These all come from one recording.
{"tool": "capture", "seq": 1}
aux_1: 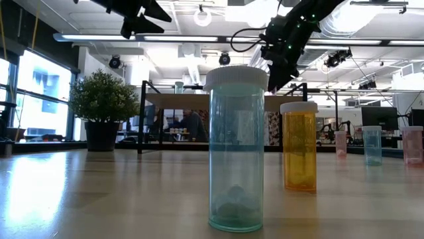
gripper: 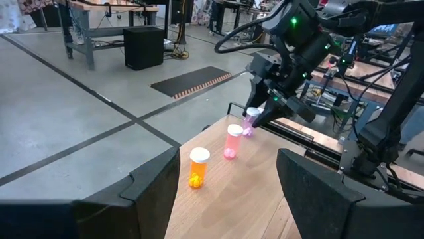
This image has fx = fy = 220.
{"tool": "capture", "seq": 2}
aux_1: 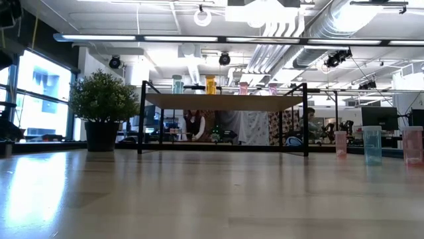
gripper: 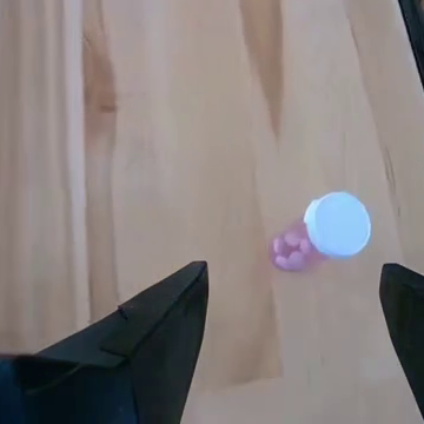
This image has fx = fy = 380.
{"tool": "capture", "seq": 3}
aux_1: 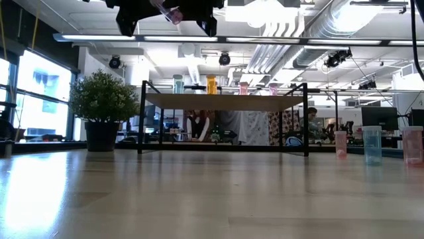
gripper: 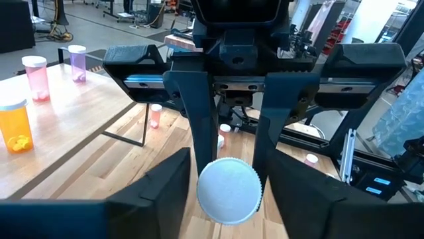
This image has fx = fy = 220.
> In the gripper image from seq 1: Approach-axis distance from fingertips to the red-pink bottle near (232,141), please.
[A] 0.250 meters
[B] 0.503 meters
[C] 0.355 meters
[A] 0.250 meters
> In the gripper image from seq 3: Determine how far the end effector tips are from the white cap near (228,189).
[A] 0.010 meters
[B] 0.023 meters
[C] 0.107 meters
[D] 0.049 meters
[B] 0.023 meters
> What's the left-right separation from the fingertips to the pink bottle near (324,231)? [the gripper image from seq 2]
0.012 meters right
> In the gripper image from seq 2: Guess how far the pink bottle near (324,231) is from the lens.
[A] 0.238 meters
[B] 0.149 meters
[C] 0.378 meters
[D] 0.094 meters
[B] 0.149 meters
